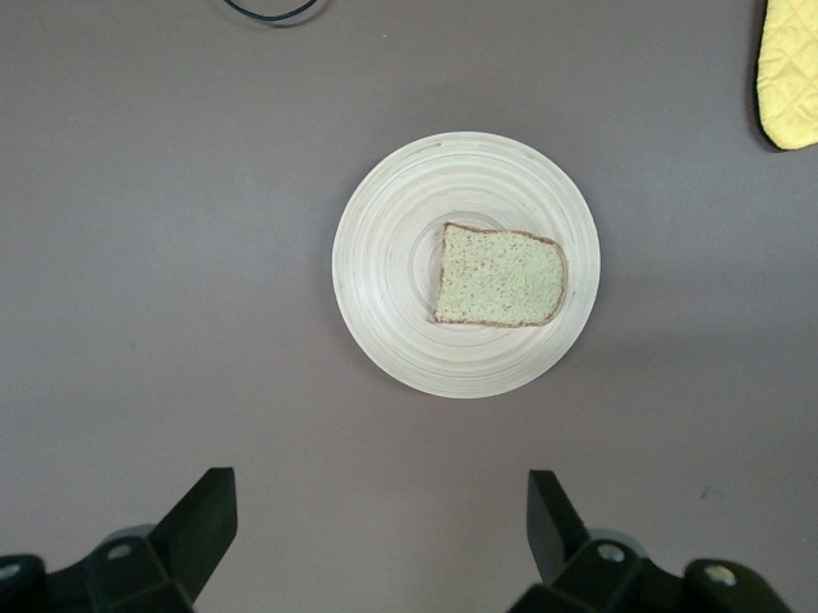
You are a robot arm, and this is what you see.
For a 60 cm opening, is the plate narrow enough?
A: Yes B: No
A: Yes
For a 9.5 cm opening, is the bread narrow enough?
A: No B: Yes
A: No
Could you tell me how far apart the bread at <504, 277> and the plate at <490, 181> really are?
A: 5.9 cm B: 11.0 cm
B: 11.0 cm
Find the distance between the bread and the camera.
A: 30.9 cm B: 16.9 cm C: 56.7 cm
C: 56.7 cm
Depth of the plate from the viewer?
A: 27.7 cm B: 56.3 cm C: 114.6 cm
B: 56.3 cm
